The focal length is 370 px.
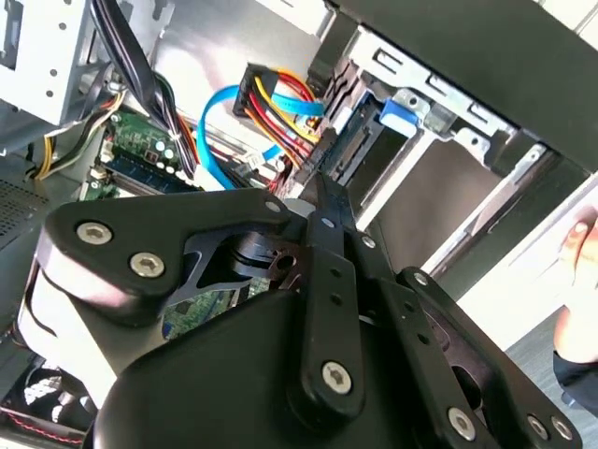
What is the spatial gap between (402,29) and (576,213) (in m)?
0.34

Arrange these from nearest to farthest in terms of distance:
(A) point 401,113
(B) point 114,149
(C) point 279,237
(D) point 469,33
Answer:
(C) point 279,237, (D) point 469,33, (A) point 401,113, (B) point 114,149

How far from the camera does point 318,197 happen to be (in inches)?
5.45

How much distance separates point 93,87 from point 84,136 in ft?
0.33

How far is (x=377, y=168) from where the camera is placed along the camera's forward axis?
18.7 centimetres

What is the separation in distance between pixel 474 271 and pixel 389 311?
121 millimetres

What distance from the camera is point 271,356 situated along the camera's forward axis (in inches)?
2.75

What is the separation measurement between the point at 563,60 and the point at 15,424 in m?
0.44

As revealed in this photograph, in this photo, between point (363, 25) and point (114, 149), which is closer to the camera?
point (363, 25)

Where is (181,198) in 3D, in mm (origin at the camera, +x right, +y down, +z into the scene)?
(-30, -6, 95)

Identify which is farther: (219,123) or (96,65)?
(219,123)

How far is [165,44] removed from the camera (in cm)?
30.1

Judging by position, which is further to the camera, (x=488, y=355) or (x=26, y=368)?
(x=26, y=368)

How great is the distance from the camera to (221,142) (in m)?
0.34

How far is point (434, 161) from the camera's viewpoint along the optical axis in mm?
286

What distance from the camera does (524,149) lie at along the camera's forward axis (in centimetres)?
16.1

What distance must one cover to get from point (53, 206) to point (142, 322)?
0.32 meters

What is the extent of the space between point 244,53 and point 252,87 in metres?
0.16

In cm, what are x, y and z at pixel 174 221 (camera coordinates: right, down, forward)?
(-2.9, 0.0, 8.6)

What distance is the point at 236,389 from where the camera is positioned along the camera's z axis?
61mm

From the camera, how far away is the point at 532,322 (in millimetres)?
442

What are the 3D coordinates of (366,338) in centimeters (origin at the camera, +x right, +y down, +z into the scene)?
(1.6, 2.7, 8.7)

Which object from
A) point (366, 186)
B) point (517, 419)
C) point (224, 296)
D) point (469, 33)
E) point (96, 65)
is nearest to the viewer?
point (517, 419)
